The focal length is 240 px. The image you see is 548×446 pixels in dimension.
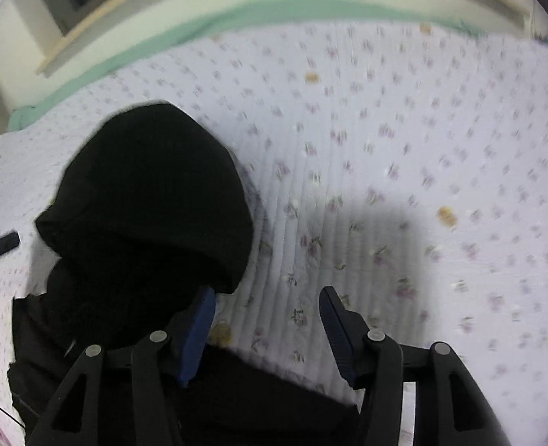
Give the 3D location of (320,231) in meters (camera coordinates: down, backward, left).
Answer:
(0.007, -0.203, -0.041)

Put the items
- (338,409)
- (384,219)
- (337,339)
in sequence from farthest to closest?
(384,219)
(338,409)
(337,339)

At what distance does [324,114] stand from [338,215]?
129mm

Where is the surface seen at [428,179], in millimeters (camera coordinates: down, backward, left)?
(-46, -202, -159)

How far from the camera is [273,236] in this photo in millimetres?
211

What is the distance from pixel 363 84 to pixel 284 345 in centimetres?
31.4

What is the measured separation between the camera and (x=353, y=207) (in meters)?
0.206

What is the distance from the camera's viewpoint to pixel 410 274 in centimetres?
17.2

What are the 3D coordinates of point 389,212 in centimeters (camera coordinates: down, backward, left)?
(-1.1, -19.8, -10.6)

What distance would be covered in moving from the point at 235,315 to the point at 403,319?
0.140 meters

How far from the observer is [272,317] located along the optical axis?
0.591 ft

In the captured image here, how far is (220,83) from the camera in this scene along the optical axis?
0.998 ft

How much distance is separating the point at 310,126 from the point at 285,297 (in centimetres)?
18.4

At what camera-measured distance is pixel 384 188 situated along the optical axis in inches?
8.16

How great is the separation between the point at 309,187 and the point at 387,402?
19.7 cm

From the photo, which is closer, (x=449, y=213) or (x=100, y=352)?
(x=100, y=352)

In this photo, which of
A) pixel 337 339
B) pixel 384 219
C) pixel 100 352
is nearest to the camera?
pixel 100 352

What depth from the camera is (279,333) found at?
173 millimetres

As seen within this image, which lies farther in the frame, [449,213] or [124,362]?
[449,213]

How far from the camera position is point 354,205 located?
20.7 cm

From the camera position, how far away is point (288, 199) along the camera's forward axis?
22.3 cm

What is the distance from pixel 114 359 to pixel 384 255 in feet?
0.646
